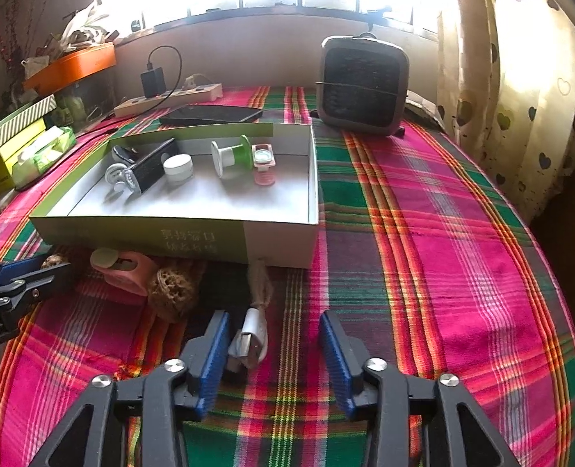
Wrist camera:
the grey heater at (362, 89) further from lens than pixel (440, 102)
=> no
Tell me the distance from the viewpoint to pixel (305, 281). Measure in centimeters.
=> 14.4 cm
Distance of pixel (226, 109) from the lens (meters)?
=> 0.352 m
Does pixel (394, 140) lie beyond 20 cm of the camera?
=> yes
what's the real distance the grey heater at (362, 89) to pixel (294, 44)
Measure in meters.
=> 0.351 m
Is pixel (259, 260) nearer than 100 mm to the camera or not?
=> no
